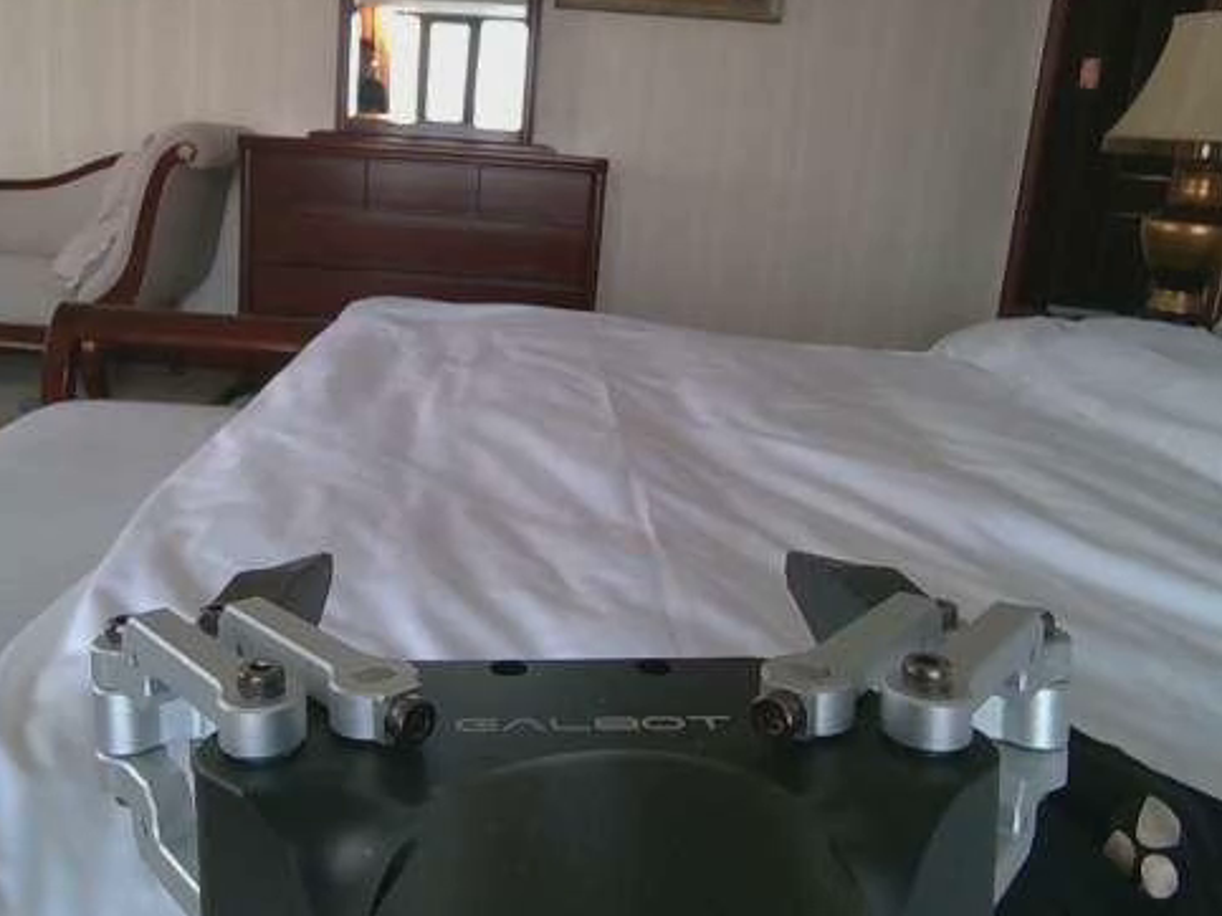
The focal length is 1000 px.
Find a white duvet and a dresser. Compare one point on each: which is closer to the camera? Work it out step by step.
White duvet: at (522, 482), depth ≈ 90.5 cm
Dresser: at (347, 216), depth ≈ 315.7 cm
Depths: 90.5 < 315.7
Answer: white duvet
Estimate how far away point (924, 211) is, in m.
3.632
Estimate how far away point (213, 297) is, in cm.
350.0
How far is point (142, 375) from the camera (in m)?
3.405
